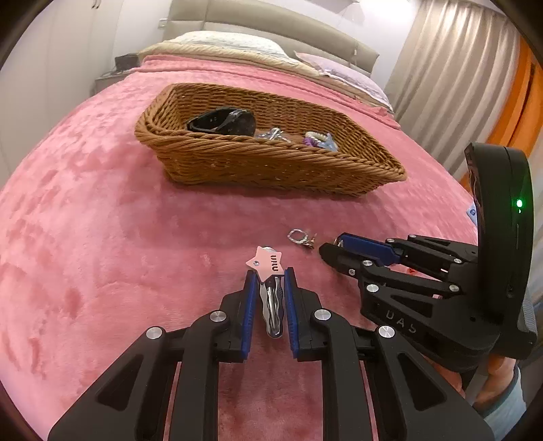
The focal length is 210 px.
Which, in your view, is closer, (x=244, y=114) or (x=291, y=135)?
(x=244, y=114)

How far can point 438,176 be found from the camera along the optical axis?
24.58 inches

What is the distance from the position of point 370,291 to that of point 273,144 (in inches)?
4.66

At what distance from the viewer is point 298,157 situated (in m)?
0.151

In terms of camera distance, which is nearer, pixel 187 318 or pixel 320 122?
pixel 187 318

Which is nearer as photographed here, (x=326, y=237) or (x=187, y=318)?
(x=187, y=318)

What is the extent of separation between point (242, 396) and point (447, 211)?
0.554 metres

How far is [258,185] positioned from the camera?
20.1 cm

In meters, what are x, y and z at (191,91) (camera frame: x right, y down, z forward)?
(-0.112, -0.185, 0.231)

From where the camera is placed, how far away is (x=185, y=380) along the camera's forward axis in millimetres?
43

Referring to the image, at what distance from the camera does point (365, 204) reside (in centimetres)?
24.8

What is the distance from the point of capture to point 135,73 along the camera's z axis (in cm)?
53.1

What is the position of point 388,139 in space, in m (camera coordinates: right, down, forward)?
(0.459, -0.335, 0.678)

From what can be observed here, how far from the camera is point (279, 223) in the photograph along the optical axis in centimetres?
17.9

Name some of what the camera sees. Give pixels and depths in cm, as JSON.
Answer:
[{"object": "pink blanket", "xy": [101, 237], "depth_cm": 11.6}, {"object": "star hair clip", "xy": [266, 266], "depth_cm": 12.5}]

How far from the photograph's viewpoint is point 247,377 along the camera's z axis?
0.301 feet

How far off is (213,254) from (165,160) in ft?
0.296

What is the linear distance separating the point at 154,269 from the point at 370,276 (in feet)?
0.449
